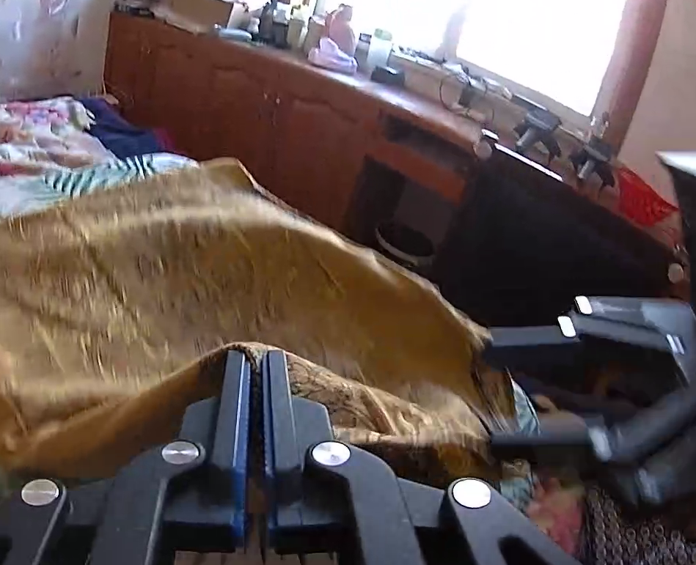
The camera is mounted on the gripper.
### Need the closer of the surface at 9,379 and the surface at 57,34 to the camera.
The nearer one is the surface at 9,379.

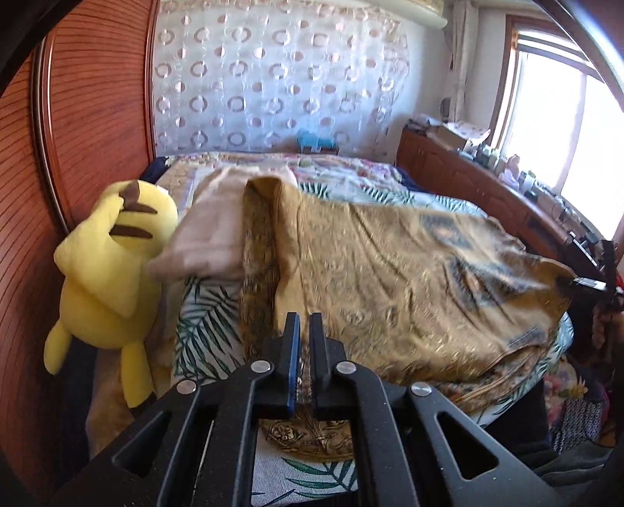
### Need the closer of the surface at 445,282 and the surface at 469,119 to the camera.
The nearer one is the surface at 445,282.

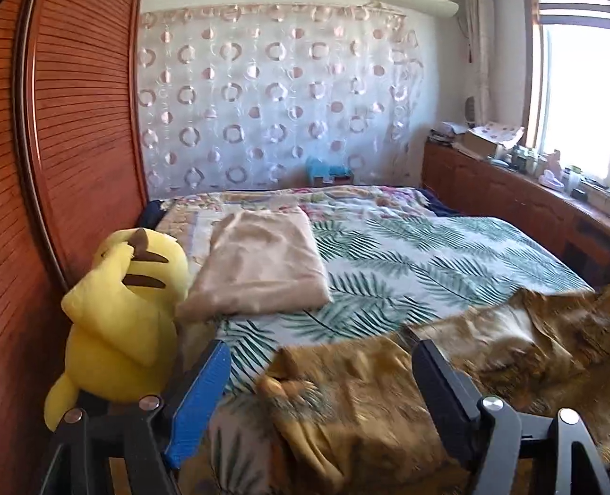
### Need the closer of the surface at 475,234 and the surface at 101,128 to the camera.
The nearer one is the surface at 475,234.

